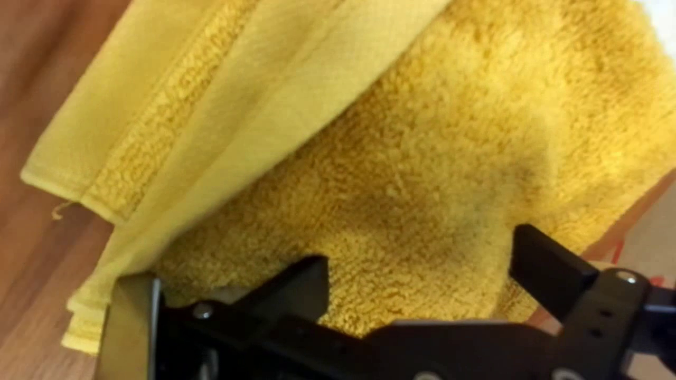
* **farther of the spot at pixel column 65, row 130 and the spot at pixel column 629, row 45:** the spot at pixel column 629, row 45
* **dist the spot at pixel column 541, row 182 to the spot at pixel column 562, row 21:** 5.8 cm
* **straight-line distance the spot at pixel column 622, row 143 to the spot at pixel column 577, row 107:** 2.5 cm
